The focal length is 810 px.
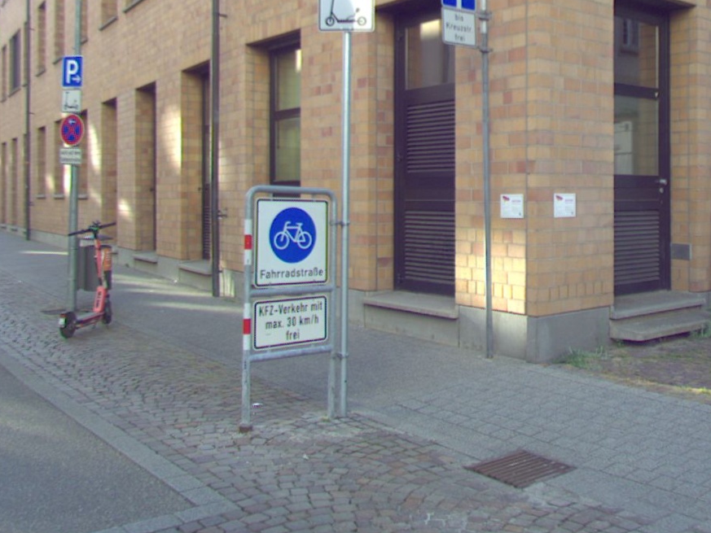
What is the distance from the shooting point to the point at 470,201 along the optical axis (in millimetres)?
7805

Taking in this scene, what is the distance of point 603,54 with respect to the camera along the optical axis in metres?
7.47

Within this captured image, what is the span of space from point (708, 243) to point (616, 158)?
1825 mm

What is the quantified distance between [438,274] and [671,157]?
2.95 metres

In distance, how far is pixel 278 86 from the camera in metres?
11.7

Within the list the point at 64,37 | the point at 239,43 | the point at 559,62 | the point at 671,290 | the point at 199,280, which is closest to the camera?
the point at 559,62

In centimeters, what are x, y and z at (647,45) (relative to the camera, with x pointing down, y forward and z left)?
(-248, 887, -337)

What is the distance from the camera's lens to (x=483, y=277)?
7.71 meters

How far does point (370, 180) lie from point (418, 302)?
1500mm

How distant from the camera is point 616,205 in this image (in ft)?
25.1

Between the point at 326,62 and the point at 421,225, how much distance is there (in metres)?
2.33

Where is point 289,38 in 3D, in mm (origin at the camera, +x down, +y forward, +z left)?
(-2953, 10896, 875)

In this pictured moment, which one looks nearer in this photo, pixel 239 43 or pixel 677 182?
pixel 677 182

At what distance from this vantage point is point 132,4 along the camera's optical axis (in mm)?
17376

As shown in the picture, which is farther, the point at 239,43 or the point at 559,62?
the point at 239,43

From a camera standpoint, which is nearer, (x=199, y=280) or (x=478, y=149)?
(x=478, y=149)

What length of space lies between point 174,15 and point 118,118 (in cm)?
425

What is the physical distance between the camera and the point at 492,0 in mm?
7282

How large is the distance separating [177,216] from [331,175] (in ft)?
18.1

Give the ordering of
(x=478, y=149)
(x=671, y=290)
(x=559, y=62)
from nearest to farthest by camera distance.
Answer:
(x=559, y=62) → (x=478, y=149) → (x=671, y=290)

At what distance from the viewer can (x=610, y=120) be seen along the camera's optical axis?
24.6 ft

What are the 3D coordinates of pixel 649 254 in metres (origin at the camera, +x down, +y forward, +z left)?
(-0.10, 8.61, -3.23)

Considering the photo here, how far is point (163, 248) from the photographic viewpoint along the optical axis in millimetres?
15356
